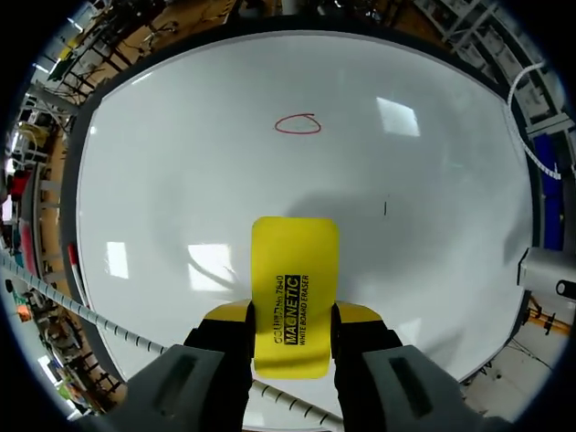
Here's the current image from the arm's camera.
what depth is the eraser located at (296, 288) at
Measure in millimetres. The camera is 93 mm from the eraser located at (296, 288).
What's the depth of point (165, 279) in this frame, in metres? Close to 0.165 m.
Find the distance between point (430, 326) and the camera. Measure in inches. 6.0 in.
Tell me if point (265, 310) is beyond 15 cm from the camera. No
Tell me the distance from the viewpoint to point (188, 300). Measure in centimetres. 16.3 cm from the camera.
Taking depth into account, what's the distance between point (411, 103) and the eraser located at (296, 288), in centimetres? roughly 22.2 cm
